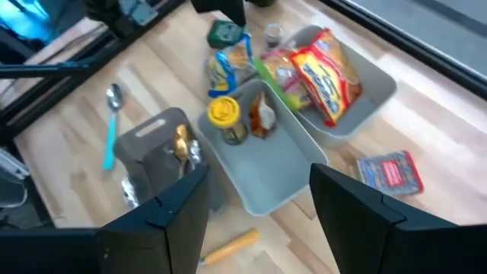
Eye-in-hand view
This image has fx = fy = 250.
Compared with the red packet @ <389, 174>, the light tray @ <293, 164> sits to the left in the photo.
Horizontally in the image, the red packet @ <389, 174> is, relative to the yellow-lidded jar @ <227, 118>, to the right.
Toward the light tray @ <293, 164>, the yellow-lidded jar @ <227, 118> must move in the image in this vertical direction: down.
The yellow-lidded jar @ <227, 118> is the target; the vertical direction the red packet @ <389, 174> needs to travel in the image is up.
